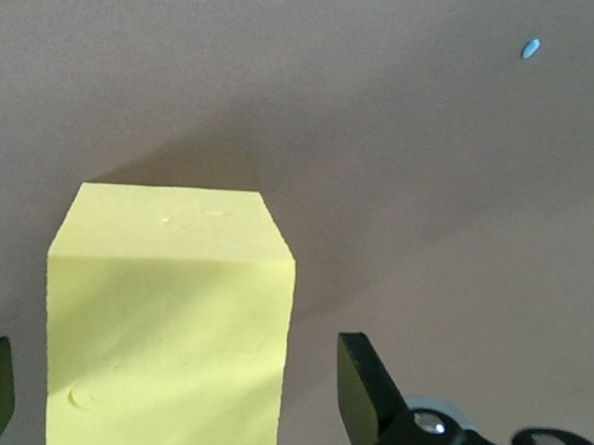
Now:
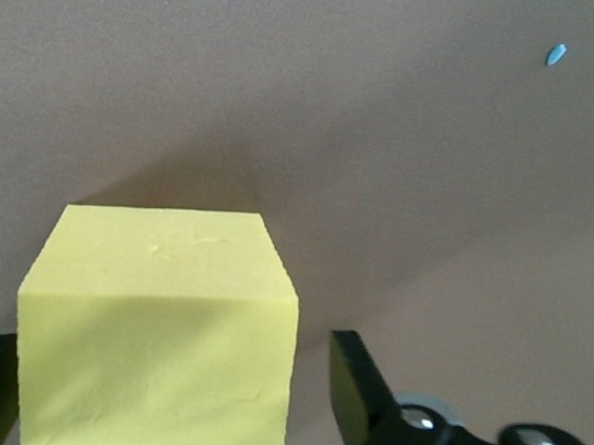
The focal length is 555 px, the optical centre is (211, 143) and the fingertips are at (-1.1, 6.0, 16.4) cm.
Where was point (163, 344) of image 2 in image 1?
[175, 301]
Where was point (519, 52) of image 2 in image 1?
[497, 45]
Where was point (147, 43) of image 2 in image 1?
[158, 34]
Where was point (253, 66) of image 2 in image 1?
[254, 56]
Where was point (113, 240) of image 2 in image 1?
[127, 213]
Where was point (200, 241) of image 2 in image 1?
[206, 214]
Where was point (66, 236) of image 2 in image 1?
[85, 208]
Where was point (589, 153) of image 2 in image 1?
[561, 139]
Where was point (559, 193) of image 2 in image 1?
[534, 175]
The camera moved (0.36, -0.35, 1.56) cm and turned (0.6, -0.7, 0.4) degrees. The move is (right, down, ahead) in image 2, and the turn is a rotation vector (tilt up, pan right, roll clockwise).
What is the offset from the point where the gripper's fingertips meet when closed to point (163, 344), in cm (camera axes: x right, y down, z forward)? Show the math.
In image 1: (175, 301)
Lens distortion: small
With the camera's turn undone = (175, 301) rotated by (-0.6, 0.7, -0.4) degrees = (183, 307)
Parallax in y = 307 - 344 = -37 px
Pixels from centre = 307 - 143 = 164 px
Depth = (focal length × move down - pixels from centre × move ahead) / parallax = (555 × (-0.35) - 164 × 1.56) / (-37) = (-194.25 - 255.84) / (-37) = -450.09 / (-37) = 12.2 cm
Right of the camera = (x - centre x) × depth / focal length = (163 - 211) × 12.2 / 555 = -1.1 cm
Down from the camera = (y - centre y) × depth / focal length = (344 - 143) × 12.2 / 555 = 4.4 cm
From the fingertips = (right, down, depth) - fingertips = (-1.1, 4.4, 12.2) - (-1.1, 6.0, 16.4) = (0.0, -1.6, -4.2) cm
If I closed now, would that point be between the fingertips? no
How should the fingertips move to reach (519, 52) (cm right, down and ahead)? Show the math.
In image 1: (497, 45)
Lens distortion: small
With the camera's turn undone = (497, 45) rotated by (-0.6, 0.7, -0.4) degrees = (504, 48)
Parallax in x = 504 - 519 = -15 px
Pixels from centre = 504 - 211 = 293 px
Depth = (focal length × move right - pixels from centre × move ahead) / parallax = (555 × 0.36 - 293 × 1.56) / (-15) = (199.8 - 457.08) / (-15) = -257.28 / (-15) = 17.2 cm
Right of the camera = (x - centre x) × depth / focal length = (519 - 211) × 17.2 / 555 = 9.5 cm
Down from the camera = (y - centre y) × depth / focal length = (52 - 143) × 17.2 / 555 = -2.8 cm
From the fingertips = (right, down, depth) - fingertips = (9.5, -2.8, 17.2) - (-1.1, 6.0, 16.4) = (10.6, -8.8, 0.8) cm
If I closed now, would that point be between the fingertips? no
